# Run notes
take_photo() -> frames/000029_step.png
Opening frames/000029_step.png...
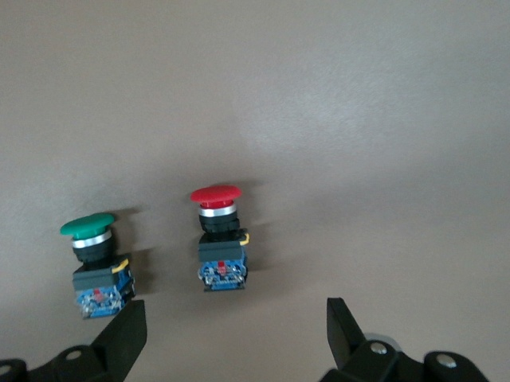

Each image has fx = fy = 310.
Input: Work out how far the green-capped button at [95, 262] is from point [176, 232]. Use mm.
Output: I get 66 millimeters.
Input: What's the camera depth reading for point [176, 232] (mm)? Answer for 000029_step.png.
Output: It's roughly 264 millimeters from the lens.
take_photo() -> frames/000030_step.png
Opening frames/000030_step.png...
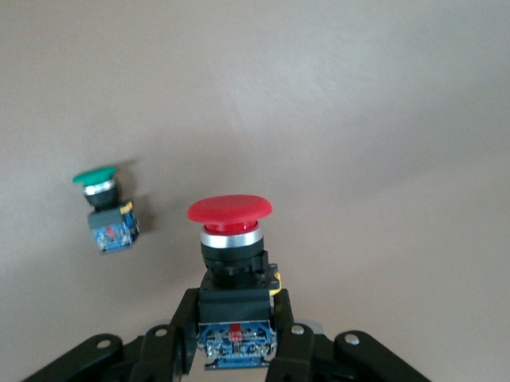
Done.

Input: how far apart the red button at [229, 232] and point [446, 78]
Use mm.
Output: Roughly 294 millimeters in a straight line.
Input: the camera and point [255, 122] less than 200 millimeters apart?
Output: no
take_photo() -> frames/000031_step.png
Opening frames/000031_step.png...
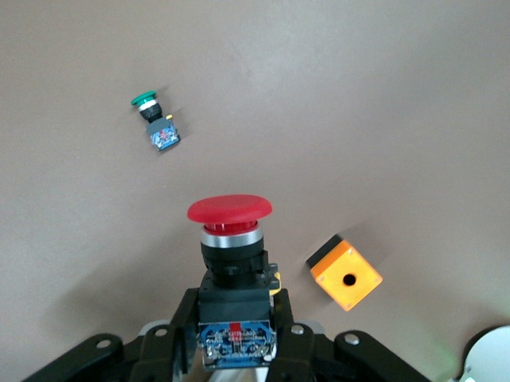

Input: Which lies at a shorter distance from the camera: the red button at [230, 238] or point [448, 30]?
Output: The red button at [230, 238] sits closer.
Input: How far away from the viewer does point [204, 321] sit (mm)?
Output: 137 millimeters, roughly.
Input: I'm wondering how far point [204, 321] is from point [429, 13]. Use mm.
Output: Around 528 millimeters.
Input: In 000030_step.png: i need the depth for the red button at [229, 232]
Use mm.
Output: 137 millimeters, roughly.
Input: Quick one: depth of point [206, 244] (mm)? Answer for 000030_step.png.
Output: Point [206, 244] sits about 139 millimeters away.
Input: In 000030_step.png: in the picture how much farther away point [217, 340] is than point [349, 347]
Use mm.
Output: Close to 36 millimeters.
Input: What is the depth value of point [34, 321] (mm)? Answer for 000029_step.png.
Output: 277 millimeters.
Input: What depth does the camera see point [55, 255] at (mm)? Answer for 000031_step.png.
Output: Maybe 478 millimeters.
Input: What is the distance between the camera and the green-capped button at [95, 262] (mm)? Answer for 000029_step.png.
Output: Approximately 241 millimeters.
